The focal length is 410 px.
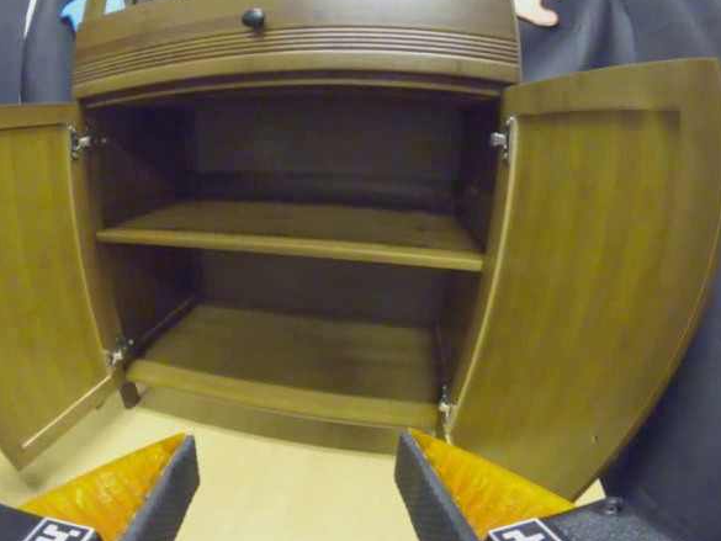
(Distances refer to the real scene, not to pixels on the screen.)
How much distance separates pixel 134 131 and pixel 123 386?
50.5cm

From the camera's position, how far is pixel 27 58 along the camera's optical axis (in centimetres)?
61.6

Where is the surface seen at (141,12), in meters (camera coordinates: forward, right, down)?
(0.348, -0.263, -0.393)

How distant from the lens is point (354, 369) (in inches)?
25.45

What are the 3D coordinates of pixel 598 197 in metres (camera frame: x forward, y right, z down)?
(0.233, 0.166, -0.057)

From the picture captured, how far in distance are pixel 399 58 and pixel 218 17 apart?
22.0 cm

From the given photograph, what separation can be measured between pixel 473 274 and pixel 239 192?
0.458m

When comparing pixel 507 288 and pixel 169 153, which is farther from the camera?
pixel 169 153

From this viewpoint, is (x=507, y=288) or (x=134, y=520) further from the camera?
(x=507, y=288)

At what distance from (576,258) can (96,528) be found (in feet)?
1.050

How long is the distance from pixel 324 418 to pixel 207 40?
0.596 m

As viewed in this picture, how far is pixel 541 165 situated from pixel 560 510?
31.2 cm

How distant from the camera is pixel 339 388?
0.593 m

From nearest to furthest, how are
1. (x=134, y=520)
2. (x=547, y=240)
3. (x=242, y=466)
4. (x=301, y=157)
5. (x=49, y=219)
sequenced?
(x=134, y=520) < (x=547, y=240) < (x=49, y=219) < (x=242, y=466) < (x=301, y=157)

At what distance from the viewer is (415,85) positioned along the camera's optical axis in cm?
37.6

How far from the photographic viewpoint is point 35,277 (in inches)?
14.64

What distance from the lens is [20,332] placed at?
13.65 inches

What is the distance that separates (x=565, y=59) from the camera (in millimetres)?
816

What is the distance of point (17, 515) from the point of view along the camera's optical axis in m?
0.050

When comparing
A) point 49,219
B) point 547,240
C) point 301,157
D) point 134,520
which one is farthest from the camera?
point 301,157

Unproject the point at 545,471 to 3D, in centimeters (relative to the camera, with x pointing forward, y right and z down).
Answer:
(25.7, 15.9, 17.9)

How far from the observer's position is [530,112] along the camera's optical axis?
0.317m

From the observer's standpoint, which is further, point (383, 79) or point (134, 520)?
point (383, 79)
